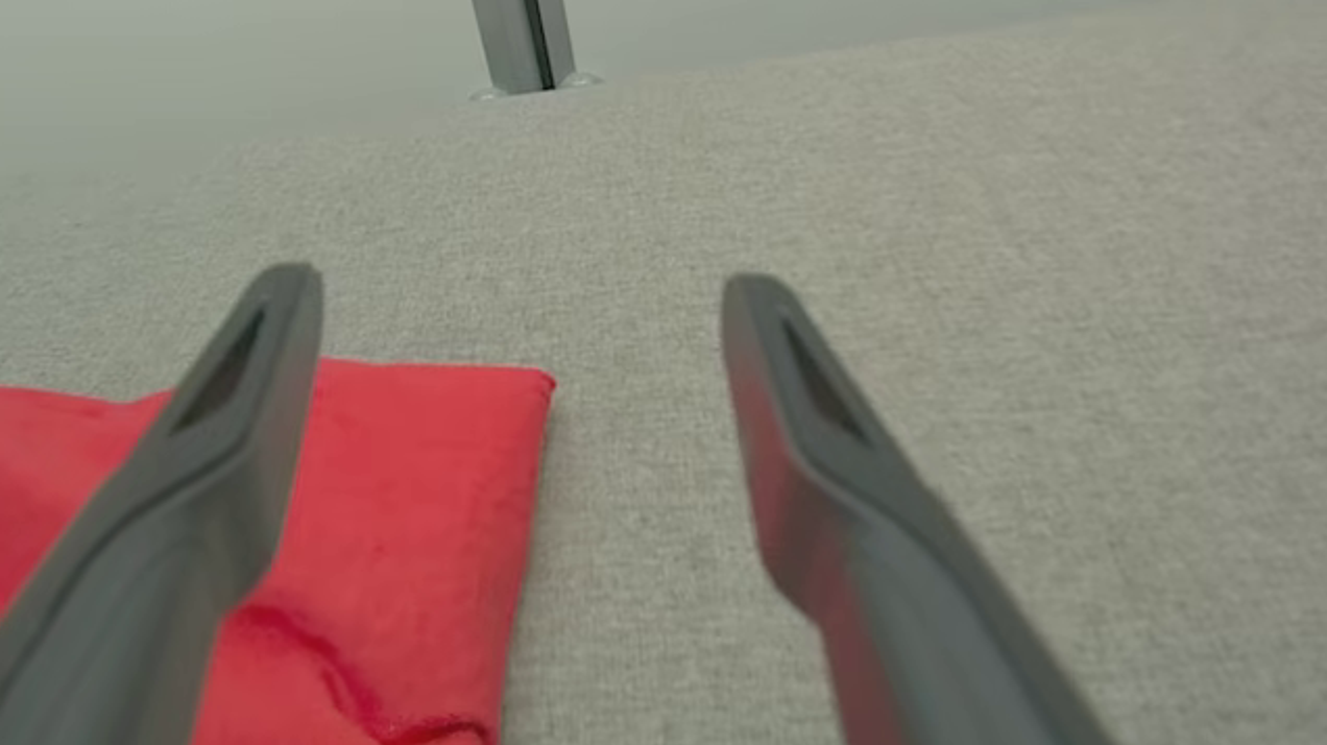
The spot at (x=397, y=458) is 1 in above the table.
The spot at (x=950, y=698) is 5 in above the table.
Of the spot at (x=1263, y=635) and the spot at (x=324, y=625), the spot at (x=1263, y=635) is lower.
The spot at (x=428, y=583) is 1 in above the table.
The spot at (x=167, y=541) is 5 in above the table.
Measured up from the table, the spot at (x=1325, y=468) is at 0 in.
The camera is 7 in above the table.
